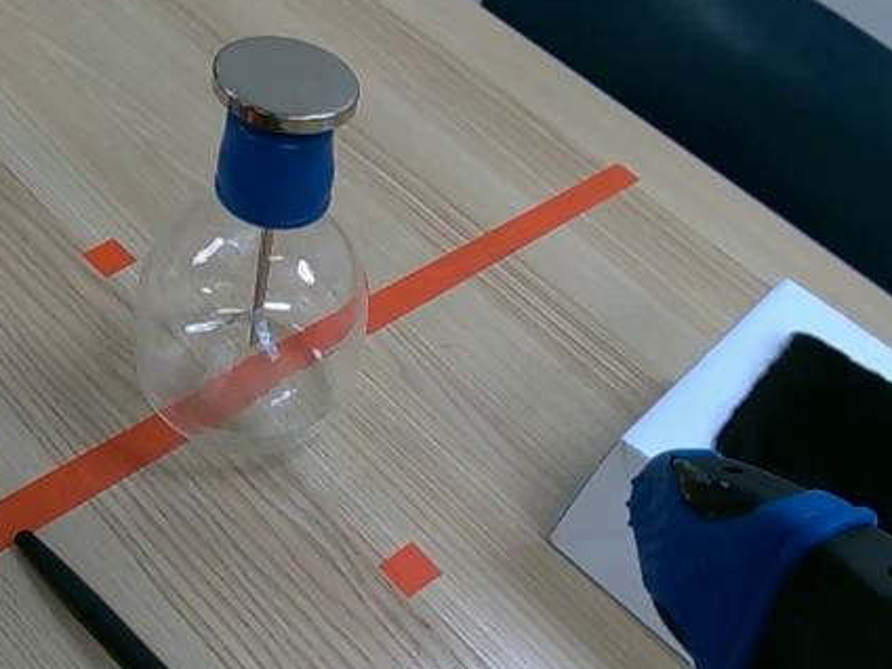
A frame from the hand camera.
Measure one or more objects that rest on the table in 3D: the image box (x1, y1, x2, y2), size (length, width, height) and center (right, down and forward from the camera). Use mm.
clear glass bottle: [137, 38, 368, 454], [74, 70, 155], [-71, -13, 308] mm

